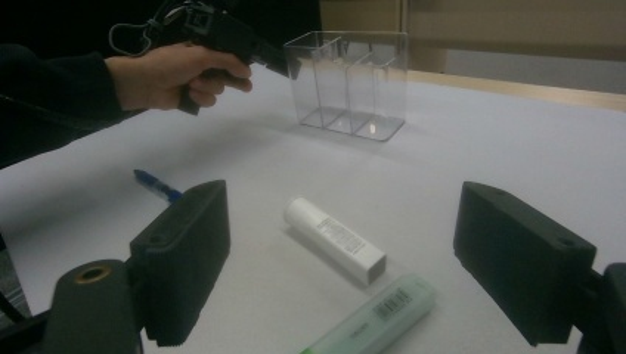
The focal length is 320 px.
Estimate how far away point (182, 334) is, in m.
0.066
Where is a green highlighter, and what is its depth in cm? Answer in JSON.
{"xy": [377, 317], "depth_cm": 17.9}
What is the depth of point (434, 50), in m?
1.659
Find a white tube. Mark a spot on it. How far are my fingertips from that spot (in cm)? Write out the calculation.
Where the fingertips would meet: pixel (337, 195), depth ≈ 11.2 cm
White tube: pixel (335, 239), depth ≈ 22.5 cm
Forward = object depth - fingertip depth = 22.5 - 11.2 = 11.3 cm
Right of the fingertips ≈ 0.8 cm
Down from the fingertips ≈ 3.7 cm
Distance = √(forward² + right² + down²) = √(11.3² + 0.8² + 3.7²) = 11.9 cm
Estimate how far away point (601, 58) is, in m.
1.256
